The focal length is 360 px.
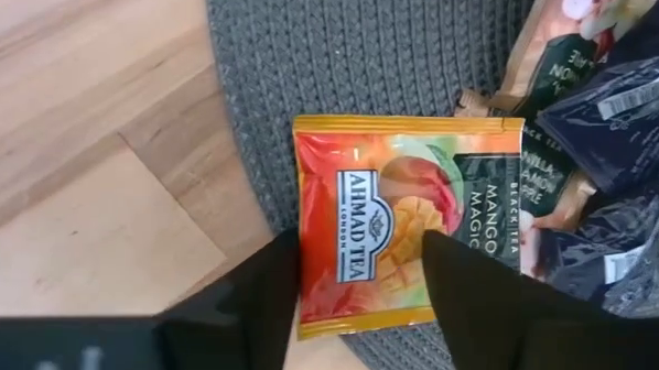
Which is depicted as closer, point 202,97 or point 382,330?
point 202,97

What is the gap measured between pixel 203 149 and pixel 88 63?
0.03m

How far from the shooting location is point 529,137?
11.2 centimetres

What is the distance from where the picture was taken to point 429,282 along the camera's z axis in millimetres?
100

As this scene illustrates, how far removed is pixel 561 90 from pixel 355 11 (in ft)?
0.23

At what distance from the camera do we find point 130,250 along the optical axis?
0.09 meters

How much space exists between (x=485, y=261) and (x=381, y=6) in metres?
0.08

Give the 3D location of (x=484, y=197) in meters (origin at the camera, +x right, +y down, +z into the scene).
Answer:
(0.048, 0.004, 0.110)

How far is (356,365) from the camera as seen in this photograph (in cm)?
12.2

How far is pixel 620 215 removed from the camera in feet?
0.39

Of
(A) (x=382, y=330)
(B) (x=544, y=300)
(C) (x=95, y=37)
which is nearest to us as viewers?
(B) (x=544, y=300)

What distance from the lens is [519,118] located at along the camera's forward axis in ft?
0.36

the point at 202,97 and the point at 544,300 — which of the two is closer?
the point at 544,300

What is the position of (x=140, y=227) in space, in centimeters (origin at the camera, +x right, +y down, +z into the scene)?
(-5.0, 1.1, 9.4)

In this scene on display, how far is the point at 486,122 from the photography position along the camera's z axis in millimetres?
108

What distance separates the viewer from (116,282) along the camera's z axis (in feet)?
0.31

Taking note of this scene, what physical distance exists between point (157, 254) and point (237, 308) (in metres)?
0.05

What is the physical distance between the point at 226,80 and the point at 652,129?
0.442ft

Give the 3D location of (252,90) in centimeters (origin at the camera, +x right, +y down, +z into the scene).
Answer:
(-2.1, -2.6, 9.7)

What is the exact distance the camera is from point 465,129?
0.11 m

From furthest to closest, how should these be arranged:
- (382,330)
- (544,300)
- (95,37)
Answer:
1. (382,330)
2. (95,37)
3. (544,300)

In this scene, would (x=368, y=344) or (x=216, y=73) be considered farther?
(x=368, y=344)
